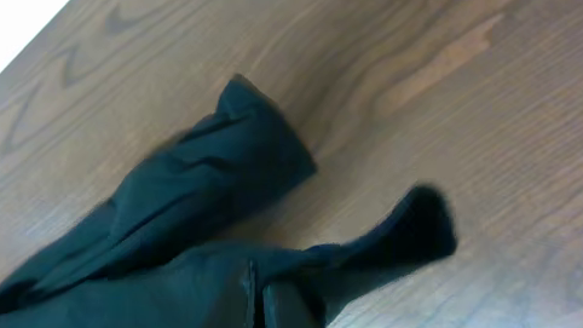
Estimate how far from the lens the surface at (463, 159) is. Measure in mm. Reply in plain English. I'd estimate 307mm.
Compare the depth of the surface at (507, 61) and the surface at (287, 190); which is closer to the camera? Reply in plain English. Looks like the surface at (507, 61).
what depth is the surface at (264, 104) at
Measure in mm. Reply in plain English. Around 362mm.
distance from camera to the surface at (47, 19)? Measure in mm. Reply in plain English. I'd say 477mm.
Please compute the straight-line distance between the surface at (287, 190) and the surface at (47, 19). Measure in mm. Reply in plain English. Looks like 399mm.
Say the depth of the surface at (86, 15). Measure in mm. Reply in plain English. I'd estimate 451mm.
Estimate the distance between the camera and the surface at (500, 99). Measure in mm. Reply in plain English. Looks like 300mm.
Distance between the surface at (86, 15) and the surface at (463, 159) please
Measure in mm. Reply in plain English. Straight line: 444mm.
